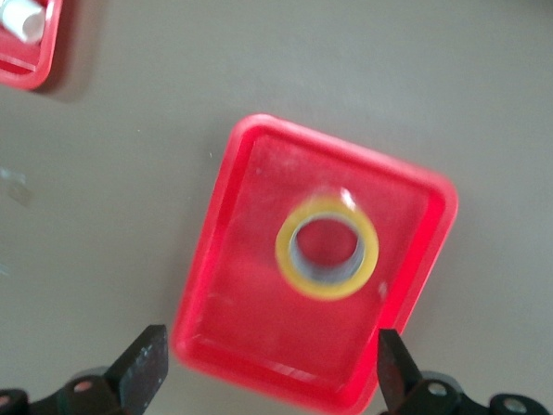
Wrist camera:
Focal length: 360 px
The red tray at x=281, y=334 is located 13 in from the end effector's fingertips.
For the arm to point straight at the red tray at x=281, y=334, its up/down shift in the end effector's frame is 6 in down.
